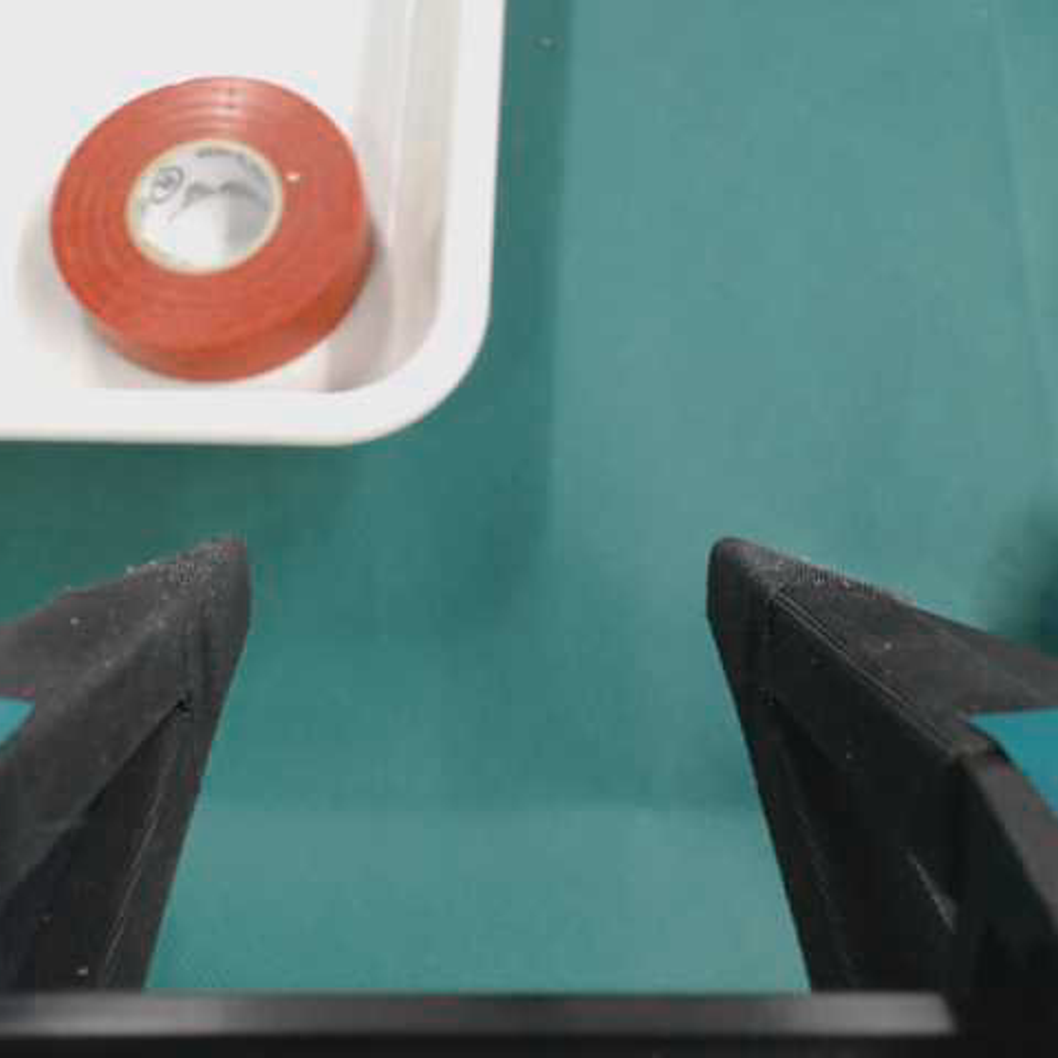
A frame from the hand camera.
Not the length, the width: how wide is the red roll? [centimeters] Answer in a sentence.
It measures about 7.0 cm.
